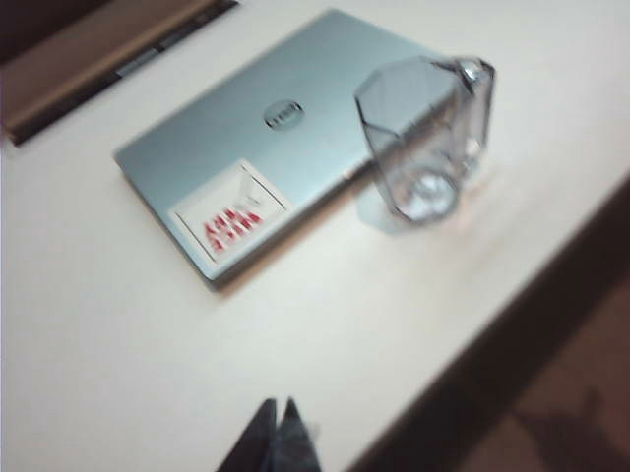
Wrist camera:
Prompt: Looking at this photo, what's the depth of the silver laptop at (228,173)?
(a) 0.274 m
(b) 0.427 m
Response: b

